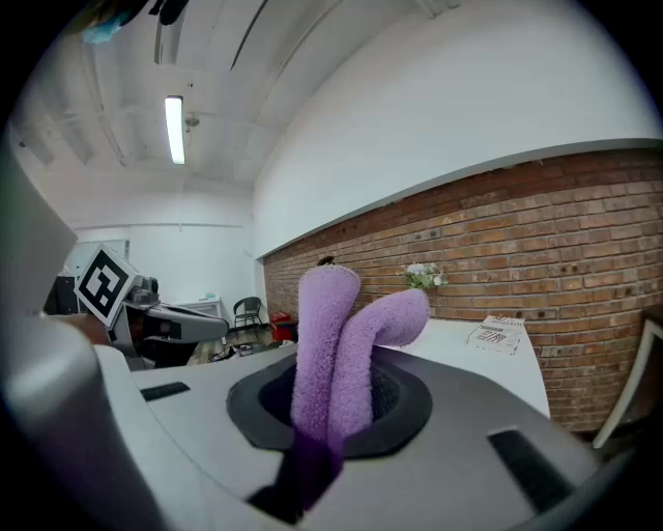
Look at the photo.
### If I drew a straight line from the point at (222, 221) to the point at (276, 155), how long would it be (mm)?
They're about 1699 mm apart.

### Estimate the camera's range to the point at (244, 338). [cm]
That's 237.4 cm.

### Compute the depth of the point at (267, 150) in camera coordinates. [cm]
Its depth is about 219.0 cm.

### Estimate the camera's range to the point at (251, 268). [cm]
294.7 cm or so.

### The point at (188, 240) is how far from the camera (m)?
The point at (188, 240) sits about 2.281 m away.

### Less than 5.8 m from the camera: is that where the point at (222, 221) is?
Yep.

